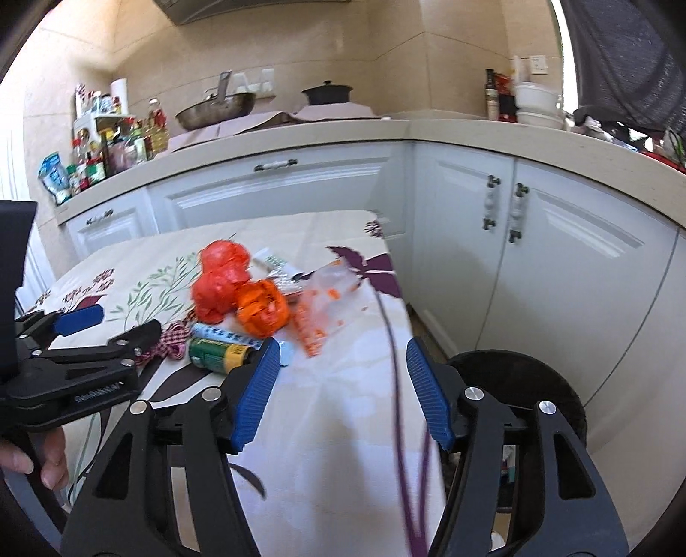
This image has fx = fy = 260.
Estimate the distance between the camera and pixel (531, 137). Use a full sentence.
Seen from the camera, pixel (531, 137) lies at a depth of 0.312 m.
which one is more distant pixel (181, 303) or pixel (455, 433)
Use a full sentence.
Of pixel (181, 303) and pixel (455, 433), the more remote from the camera is pixel (181, 303).
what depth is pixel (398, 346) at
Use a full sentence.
Looking through the camera, pixel (398, 346) is about 0.189 m away.
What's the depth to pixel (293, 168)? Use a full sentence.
The picture puts pixel (293, 168) at a depth of 0.680 m.
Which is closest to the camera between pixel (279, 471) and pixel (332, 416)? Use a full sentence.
Looking at pixel (279, 471) and pixel (332, 416), what sits nearer the lens is pixel (279, 471).
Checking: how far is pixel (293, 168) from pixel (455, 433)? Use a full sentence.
A string stretched from pixel (293, 168) to pixel (455, 433) would measure 0.728 m.
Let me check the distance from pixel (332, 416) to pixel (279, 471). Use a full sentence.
The distance of pixel (332, 416) from pixel (279, 471) is about 0.047 m.
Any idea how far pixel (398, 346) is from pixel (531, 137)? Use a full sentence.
Measured point to point, pixel (398, 346) and pixel (531, 137) are 0.409 m apart.
